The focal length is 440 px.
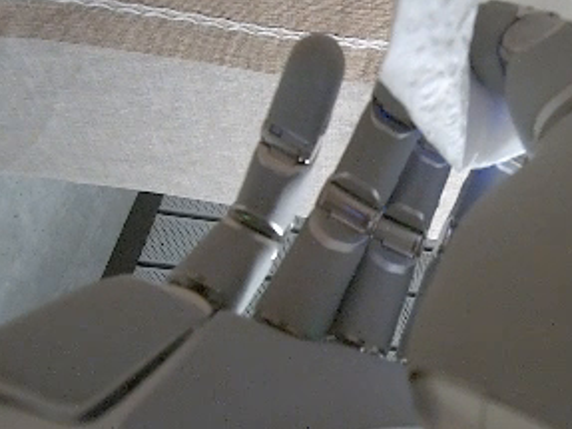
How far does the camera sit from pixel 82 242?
4.672ft

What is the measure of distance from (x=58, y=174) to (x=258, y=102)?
0.36m

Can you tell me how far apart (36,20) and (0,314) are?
0.71m

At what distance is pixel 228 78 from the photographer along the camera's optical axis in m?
0.62

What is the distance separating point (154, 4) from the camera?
0.57 m

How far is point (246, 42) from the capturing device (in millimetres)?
578

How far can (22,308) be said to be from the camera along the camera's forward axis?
3.964ft

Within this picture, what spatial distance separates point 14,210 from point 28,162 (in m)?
0.37

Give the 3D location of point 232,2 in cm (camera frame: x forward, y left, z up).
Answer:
(54.7, 5.1, 21.8)

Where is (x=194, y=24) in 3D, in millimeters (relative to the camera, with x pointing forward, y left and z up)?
(577, 95, 202)

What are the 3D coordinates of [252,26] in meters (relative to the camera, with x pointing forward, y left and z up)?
(0.560, 0.031, 0.201)

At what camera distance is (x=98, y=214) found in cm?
150.0

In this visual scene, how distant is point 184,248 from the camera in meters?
1.64

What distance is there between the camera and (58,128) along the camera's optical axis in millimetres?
749

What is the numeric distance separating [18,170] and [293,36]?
1.667 ft

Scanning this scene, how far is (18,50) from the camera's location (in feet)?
2.18
